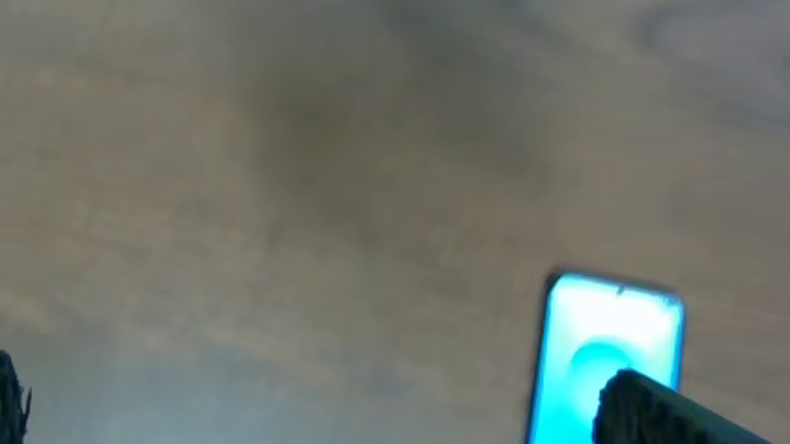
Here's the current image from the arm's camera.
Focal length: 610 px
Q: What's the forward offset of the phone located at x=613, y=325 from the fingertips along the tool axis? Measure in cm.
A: 19.4 cm.
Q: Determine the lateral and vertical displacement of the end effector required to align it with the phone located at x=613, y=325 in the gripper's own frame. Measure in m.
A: Right 0.167 m; down 0.138 m.
